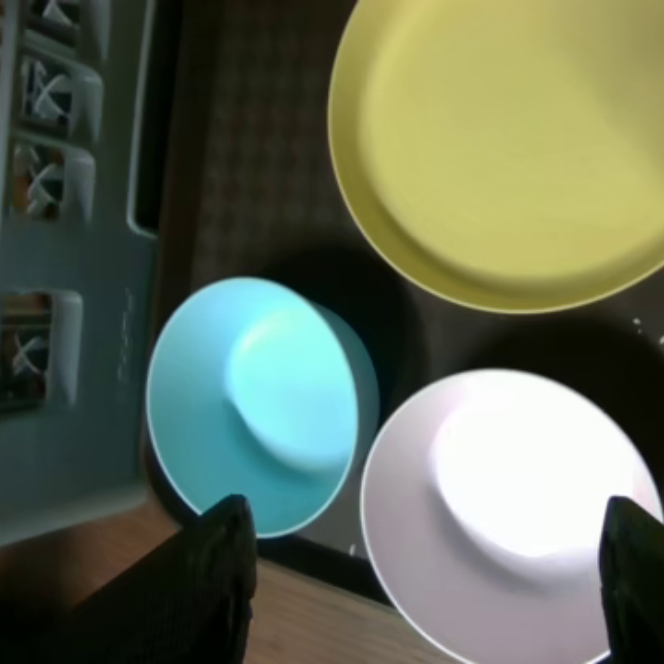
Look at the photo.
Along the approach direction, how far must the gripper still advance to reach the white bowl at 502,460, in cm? 15.0cm.
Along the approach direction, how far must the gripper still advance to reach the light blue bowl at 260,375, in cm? 21.4cm.
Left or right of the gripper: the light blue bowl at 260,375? Left.
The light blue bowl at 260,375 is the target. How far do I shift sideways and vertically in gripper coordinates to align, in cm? Left 8.9cm, down 8.8cm.
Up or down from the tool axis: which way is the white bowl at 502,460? Down.
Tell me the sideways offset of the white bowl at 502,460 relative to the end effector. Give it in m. Right 0.036m.
